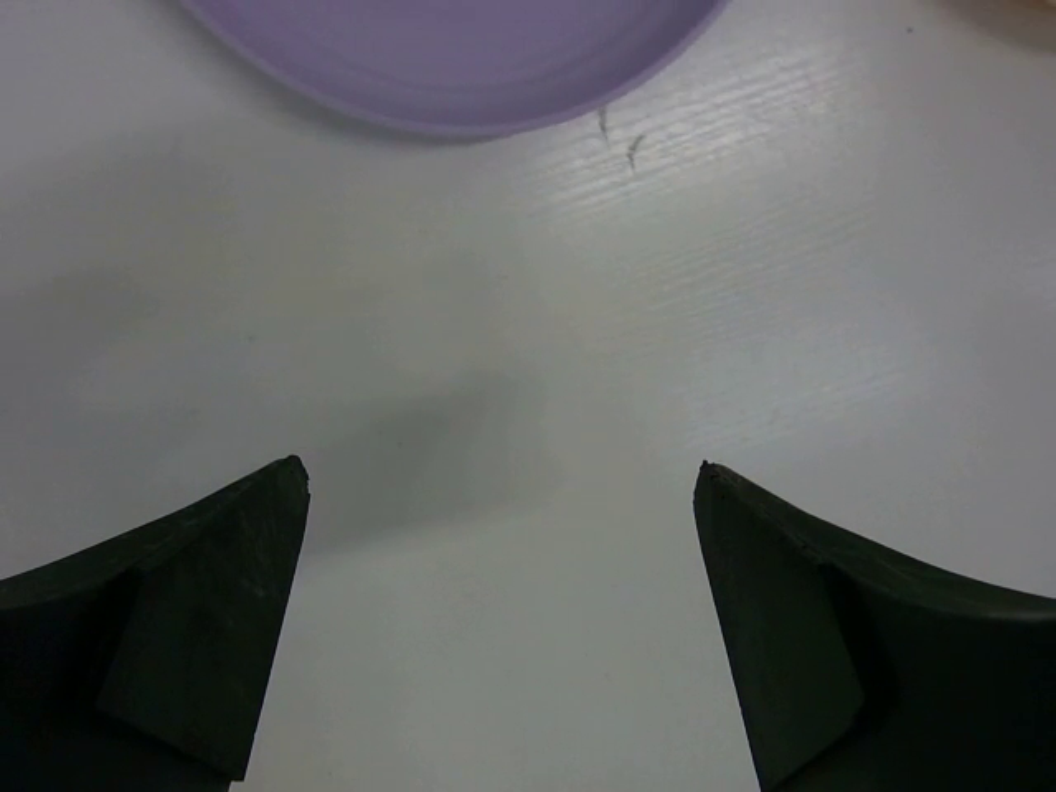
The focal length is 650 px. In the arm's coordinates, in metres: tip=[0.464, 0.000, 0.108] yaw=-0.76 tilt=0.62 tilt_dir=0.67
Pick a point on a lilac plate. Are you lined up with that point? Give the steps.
Lilac plate: pixel (441, 66)
Spot straight below the gripper: (487, 384)
Offset right in the image ≈ -0.013 m
Offset up in the image ≈ 0.104 m
Image right, in the arm's axes = (cos(yaw), sin(yaw)) = (cos(-0.76), sin(-0.76)) = (0.725, -0.689)
Image up, in the arm's axes = (-sin(yaw), cos(yaw)) = (0.689, 0.725)
Move = offset right × image right + offset up × image up = -0.013 × (0.725, -0.689) + 0.104 × (0.689, 0.725) = (0.062, 0.084) m
Goal = tip + move = (0.464, 0.000) + (0.062, 0.084) = (0.526, 0.084) m
Length of the move = √(0.062² + 0.084²) = 0.104 m
Lined up (within 0.02 m)? 0.104 ≥ 0.02, so no
